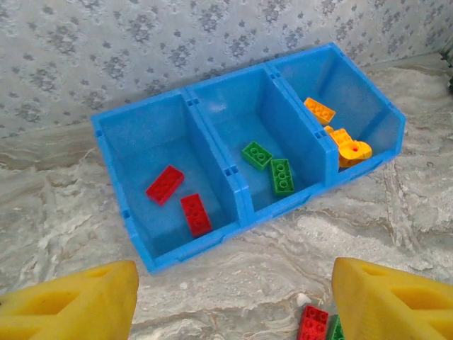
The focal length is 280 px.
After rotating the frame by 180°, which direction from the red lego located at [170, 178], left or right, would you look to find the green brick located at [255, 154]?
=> Left
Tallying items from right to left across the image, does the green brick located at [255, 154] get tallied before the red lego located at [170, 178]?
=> Yes
